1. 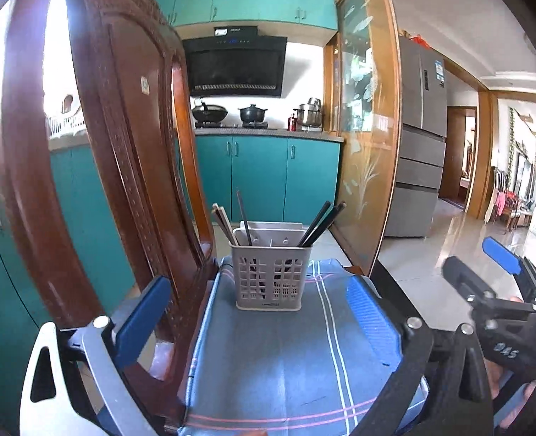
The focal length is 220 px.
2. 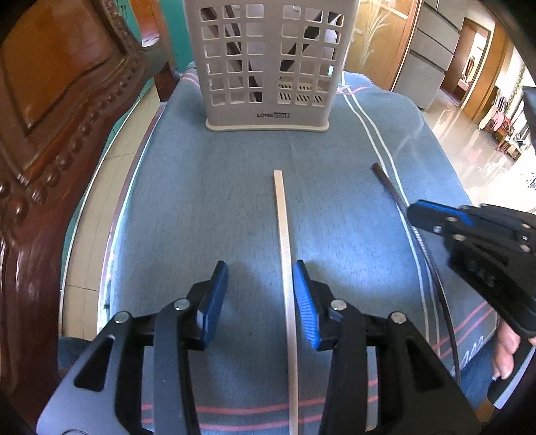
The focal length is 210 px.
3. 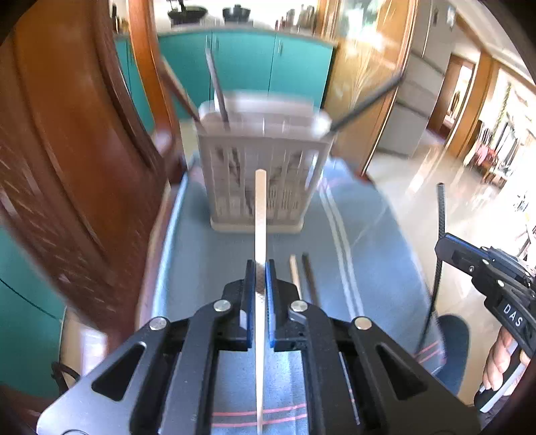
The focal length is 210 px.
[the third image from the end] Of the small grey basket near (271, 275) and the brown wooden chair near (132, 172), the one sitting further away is the small grey basket.
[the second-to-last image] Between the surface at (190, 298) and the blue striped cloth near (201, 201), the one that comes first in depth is the surface at (190, 298).
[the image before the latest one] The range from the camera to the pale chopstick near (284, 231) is fourteen centimetres.
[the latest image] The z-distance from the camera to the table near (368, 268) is twenty-six centimetres.
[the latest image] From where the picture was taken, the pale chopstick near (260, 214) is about fourteen centimetres away.
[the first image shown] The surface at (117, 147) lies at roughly seventeen centimetres from the camera.
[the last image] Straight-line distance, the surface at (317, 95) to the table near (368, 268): one hundred fifty centimetres.
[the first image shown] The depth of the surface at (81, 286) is ten centimetres.
